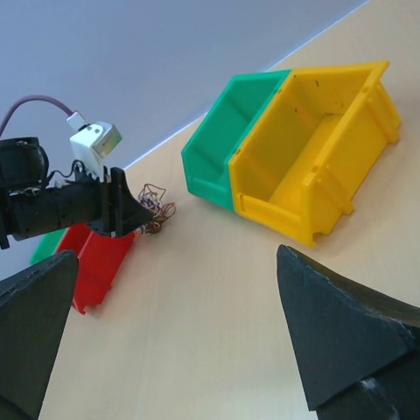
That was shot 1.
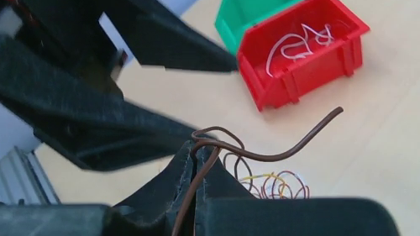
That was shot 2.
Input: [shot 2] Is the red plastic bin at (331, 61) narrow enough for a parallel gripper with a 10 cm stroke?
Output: nope
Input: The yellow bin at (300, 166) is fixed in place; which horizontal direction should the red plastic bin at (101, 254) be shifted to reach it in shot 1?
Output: right
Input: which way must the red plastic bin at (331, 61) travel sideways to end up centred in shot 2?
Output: left
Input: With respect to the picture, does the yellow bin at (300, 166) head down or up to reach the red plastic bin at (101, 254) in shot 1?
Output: down
